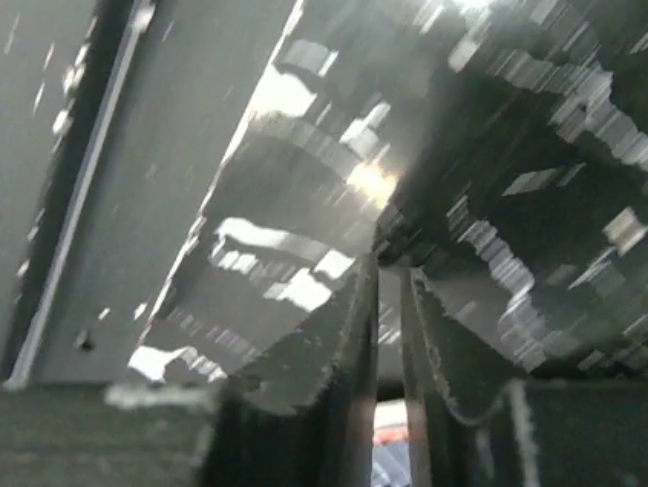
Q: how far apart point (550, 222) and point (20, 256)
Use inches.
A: About 6.3 inches, straight-line.
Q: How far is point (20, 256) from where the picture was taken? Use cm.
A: 19.7 centimetres, roughly.
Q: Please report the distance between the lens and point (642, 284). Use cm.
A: It's about 13.5 centimetres away.
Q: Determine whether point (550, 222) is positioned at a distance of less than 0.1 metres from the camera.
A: No.
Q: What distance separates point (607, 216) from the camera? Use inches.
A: The camera is 5.1 inches from point (607, 216).
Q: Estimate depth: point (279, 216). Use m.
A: I'd say 0.160 metres.
